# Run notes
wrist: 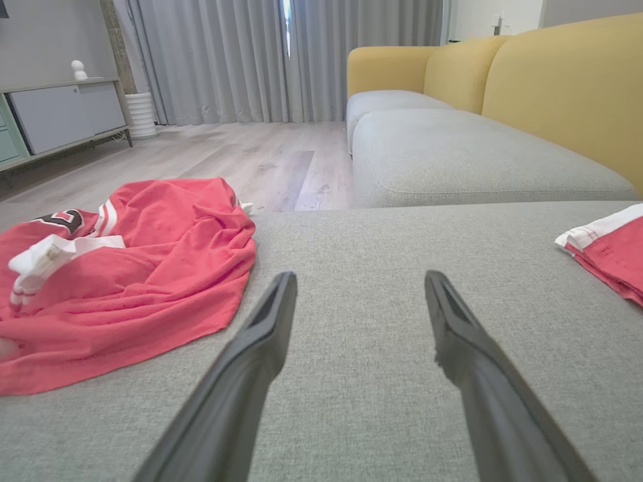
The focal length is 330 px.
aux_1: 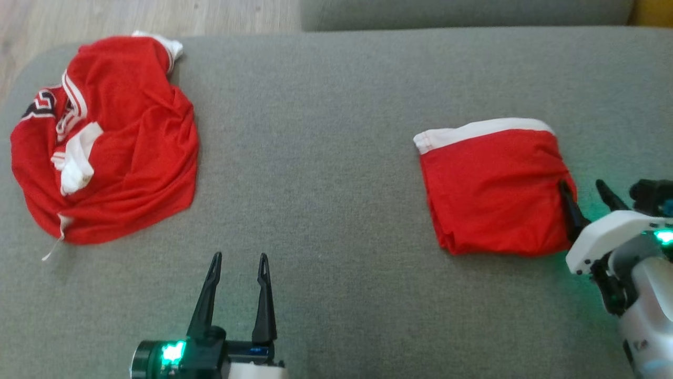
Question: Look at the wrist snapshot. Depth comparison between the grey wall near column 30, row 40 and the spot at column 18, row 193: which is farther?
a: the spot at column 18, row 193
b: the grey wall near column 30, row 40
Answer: b: the grey wall near column 30, row 40

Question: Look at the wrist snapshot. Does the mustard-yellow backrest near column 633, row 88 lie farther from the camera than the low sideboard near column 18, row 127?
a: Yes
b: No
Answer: b: No

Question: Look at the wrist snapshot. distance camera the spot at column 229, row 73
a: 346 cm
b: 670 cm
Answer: a: 346 cm

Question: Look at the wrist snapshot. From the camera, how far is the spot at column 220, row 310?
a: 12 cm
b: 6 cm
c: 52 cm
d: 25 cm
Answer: d: 25 cm

